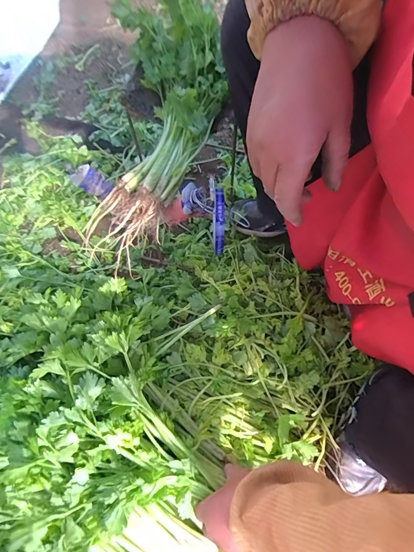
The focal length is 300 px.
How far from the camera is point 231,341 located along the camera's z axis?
23.46 inches

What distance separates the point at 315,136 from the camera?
24.0 cm

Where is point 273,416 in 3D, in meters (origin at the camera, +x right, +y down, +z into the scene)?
(0.118, 0.251, 0.543)

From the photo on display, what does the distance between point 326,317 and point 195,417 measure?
314 millimetres

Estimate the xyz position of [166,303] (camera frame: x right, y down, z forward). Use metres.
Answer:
(-0.082, 0.055, 0.609)

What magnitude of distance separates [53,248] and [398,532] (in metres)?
0.74

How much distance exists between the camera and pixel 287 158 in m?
0.25

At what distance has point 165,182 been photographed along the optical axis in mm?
483

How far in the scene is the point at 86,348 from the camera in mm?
451

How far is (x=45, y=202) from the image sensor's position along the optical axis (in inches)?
29.69

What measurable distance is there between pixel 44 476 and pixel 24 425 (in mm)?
78

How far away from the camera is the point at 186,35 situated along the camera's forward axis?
0.58 m

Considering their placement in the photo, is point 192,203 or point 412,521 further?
point 192,203

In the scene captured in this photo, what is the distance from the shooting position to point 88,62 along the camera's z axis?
102.2 cm

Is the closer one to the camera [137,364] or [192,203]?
[192,203]

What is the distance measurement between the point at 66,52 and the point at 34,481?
1.23 metres

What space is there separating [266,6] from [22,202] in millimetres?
736

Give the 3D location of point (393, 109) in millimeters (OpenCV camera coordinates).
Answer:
(126, -113, 206)

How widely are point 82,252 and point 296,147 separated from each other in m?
0.57

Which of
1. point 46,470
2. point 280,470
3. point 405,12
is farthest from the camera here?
point 46,470

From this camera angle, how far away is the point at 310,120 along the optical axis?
0.772 ft

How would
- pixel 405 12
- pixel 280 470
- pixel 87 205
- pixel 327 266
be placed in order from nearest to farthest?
1. pixel 405 12
2. pixel 280 470
3. pixel 327 266
4. pixel 87 205
